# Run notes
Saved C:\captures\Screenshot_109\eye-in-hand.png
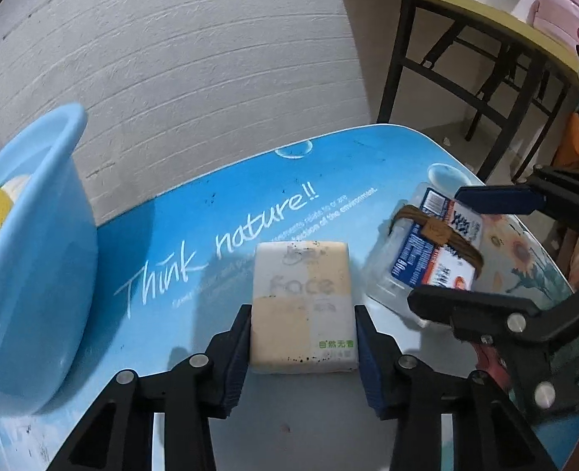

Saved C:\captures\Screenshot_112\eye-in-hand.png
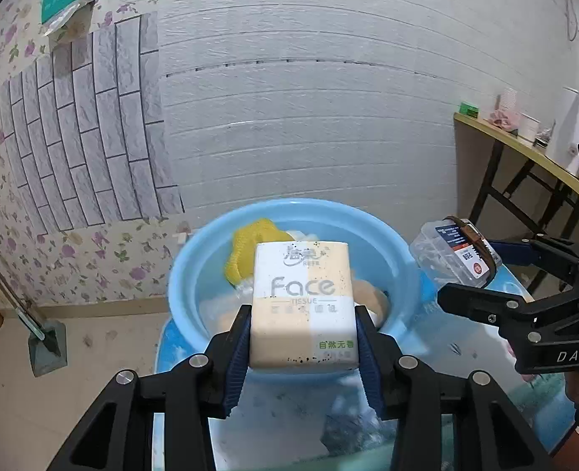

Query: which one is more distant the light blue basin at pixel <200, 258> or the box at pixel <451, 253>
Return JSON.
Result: {"result": "light blue basin"}
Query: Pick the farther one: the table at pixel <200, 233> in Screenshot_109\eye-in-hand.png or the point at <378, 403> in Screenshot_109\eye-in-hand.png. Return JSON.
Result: {"result": "table at pixel <200, 233> in Screenshot_109\\eye-in-hand.png"}
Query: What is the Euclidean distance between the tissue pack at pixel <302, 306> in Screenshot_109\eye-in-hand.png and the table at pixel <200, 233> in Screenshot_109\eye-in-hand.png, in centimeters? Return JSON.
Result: {"result_cm": 8.7}
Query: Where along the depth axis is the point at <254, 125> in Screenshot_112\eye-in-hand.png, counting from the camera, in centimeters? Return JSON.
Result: {"result_cm": 60.7}
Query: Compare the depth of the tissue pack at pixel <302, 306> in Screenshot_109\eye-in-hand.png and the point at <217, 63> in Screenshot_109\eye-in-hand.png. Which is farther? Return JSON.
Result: {"result": "point at <217, 63> in Screenshot_109\\eye-in-hand.png"}
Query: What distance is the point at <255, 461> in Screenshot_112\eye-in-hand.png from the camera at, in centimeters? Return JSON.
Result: {"result_cm": 16.2}
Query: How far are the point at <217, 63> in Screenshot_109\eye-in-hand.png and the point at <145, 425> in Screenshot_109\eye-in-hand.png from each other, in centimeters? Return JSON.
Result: {"result_cm": 63.2}
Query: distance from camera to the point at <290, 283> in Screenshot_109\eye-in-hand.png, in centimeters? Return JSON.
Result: {"result_cm": 11.5}
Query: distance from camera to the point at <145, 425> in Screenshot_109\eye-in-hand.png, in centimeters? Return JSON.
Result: {"result_cm": 5.4}
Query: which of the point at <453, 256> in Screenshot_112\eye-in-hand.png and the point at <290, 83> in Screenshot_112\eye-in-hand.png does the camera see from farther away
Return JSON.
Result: {"result": "point at <290, 83> in Screenshot_112\\eye-in-hand.png"}
